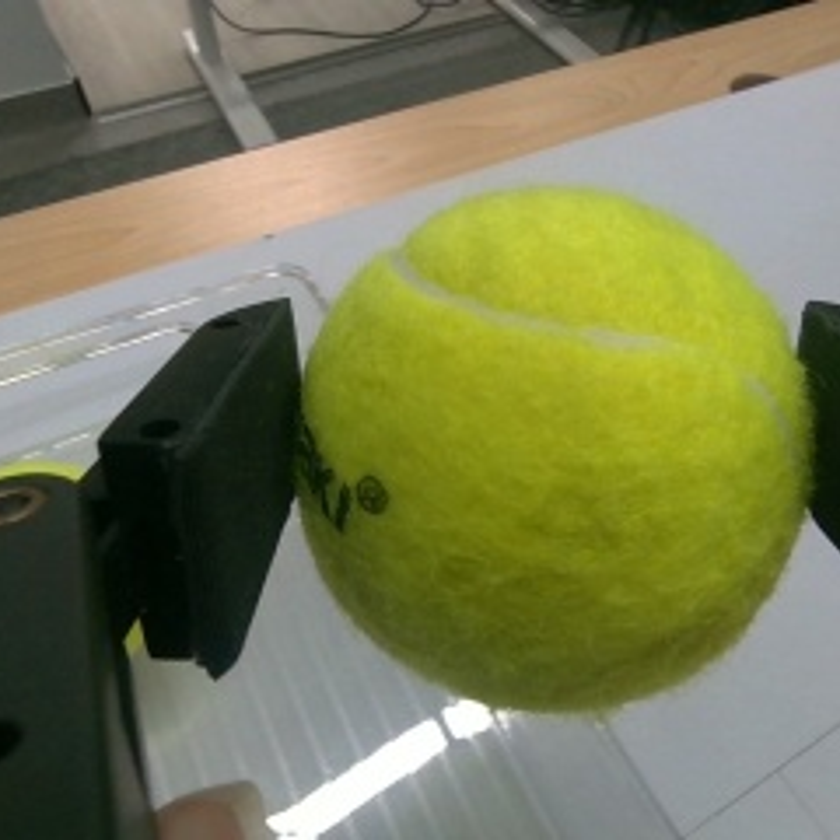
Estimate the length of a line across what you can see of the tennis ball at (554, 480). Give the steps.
Actual size ≈ 5.4 cm
Endpoints: (554, 190), (554, 708)
Apparent size = 708 - 190 = 518 px
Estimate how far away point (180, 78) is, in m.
1.67
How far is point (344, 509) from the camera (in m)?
0.07
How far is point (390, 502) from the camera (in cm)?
7.0
